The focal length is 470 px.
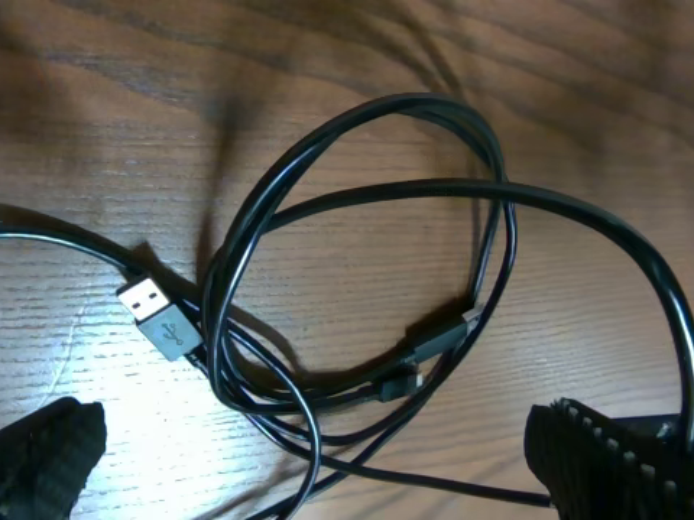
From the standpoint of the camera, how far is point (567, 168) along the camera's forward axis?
0.758 feet

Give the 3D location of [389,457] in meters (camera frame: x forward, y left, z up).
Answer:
(0.242, -0.021, -0.101)

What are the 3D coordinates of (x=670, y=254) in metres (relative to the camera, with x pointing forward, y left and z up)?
(0.296, -0.197, 0.003)

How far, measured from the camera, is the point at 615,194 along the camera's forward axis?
0.833ft

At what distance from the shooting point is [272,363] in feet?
0.571

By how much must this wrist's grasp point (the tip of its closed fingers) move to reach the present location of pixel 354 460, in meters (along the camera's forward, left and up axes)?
(0.132, -0.010, -0.063)

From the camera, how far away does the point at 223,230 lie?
0.163 metres

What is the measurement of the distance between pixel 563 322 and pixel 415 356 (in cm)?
10.7

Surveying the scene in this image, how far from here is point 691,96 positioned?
25.6 cm

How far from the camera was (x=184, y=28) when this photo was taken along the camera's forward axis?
13.7cm

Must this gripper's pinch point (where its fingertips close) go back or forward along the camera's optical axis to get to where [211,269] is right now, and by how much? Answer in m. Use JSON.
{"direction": "forward", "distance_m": 0.054}

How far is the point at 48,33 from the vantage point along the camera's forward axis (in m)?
0.122

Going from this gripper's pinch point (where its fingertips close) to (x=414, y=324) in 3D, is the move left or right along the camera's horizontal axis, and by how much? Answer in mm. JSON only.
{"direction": "right", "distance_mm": 37}

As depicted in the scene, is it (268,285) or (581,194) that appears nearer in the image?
(268,285)

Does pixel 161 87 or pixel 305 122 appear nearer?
pixel 161 87

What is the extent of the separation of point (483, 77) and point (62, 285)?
0.173 metres

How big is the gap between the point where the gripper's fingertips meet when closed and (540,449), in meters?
0.050

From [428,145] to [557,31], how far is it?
7.6cm

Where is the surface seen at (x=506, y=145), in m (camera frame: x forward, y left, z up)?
(0.209, -0.069, 0.050)

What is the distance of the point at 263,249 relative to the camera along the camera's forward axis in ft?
0.566

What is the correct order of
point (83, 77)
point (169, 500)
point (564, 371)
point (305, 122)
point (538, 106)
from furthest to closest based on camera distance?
point (564, 371), point (538, 106), point (169, 500), point (305, 122), point (83, 77)

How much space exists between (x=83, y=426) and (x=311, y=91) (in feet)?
0.403

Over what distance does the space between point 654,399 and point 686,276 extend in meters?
0.098

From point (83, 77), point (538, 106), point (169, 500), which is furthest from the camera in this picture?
point (538, 106)

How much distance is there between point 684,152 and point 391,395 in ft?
0.697

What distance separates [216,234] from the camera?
0.162 metres

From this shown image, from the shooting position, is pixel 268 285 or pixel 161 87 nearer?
pixel 161 87
